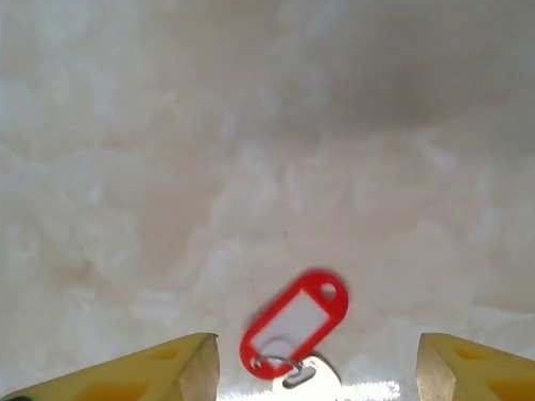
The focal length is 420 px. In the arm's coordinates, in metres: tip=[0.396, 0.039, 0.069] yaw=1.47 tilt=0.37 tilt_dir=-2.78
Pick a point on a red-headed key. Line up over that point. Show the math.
Red-headed key: at (294, 324)
Going straight down, the gripper lands at: (345, 271)
Gap right in the image ~ -0.019 m
Gap up in the image ~ -0.022 m
Image right, in the arm's axes = (cos(yaw), sin(yaw)) = (cos(1.47), sin(1.47)) = (0.101, 0.995)
Image up, in the arm's axes = (-sin(yaw), cos(yaw)) = (-0.995, 0.101)
Move = gap right * image right + gap up * image up = -0.019 * (0.101, 0.995) + (-0.022) * (-0.995, 0.101) = (0.020, -0.021) m
Target = tip + move = (0.396, 0.039) + (0.020, -0.021) = (0.416, 0.018) m
Length of the move = sqrt(0.020**2 + (-0.021)**2) = 0.029 m
Lined up before the move (within 0.02 m)? 0.029 >= 0.02, so no
